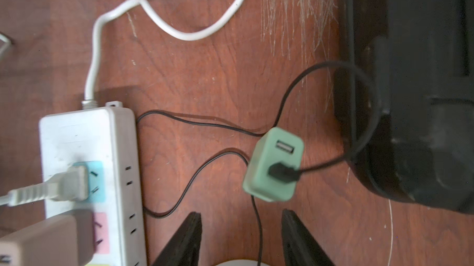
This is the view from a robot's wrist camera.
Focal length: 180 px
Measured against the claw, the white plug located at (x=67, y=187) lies left.
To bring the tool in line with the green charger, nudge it right.
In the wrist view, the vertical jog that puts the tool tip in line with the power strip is 1 cm up.
